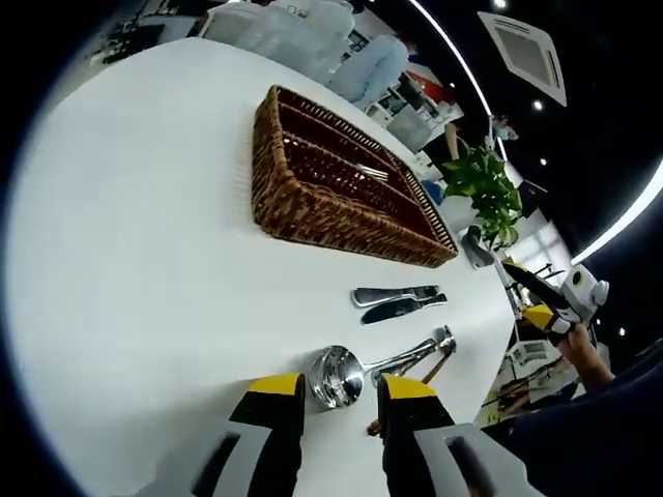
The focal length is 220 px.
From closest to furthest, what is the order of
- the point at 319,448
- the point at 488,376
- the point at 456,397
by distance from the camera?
the point at 319,448
the point at 456,397
the point at 488,376

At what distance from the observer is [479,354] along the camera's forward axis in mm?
364

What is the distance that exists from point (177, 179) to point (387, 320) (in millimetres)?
230

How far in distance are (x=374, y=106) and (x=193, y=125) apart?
280.5cm

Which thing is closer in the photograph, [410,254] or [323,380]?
[323,380]

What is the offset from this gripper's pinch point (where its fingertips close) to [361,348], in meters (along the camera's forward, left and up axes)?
(0.046, -0.017, -0.016)

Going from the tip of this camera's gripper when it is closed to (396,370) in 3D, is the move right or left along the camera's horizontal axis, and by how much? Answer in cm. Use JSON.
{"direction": "right", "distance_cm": 5.2}

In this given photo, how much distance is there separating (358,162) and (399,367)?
0.971 ft

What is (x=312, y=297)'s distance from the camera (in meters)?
0.164

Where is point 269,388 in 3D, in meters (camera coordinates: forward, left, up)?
(0.086, 0.034, -0.056)

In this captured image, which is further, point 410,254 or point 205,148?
point 410,254

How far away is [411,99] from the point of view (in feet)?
8.769

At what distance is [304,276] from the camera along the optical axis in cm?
16.8

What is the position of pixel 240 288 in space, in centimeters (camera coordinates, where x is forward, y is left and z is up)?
(12.7, 6.5, -1.3)

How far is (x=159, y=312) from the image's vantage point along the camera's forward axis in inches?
3.31

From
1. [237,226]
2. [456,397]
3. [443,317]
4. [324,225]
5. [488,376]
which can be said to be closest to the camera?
[237,226]

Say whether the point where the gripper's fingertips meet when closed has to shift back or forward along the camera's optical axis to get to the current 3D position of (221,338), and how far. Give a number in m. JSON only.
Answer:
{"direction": "back", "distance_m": 0.020}

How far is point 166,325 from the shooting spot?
0.277ft

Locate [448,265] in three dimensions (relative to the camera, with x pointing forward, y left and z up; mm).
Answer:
(454, -235, 5)

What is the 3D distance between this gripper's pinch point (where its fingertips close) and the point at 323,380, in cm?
2.0

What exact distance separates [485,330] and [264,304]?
0.560 m

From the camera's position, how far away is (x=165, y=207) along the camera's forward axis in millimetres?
109

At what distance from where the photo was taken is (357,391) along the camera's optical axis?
0.393 feet

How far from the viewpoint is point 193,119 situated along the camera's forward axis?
15.7 centimetres

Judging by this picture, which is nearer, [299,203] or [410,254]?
[299,203]

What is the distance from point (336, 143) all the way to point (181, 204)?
0.231 meters

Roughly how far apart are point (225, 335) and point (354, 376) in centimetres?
8.1
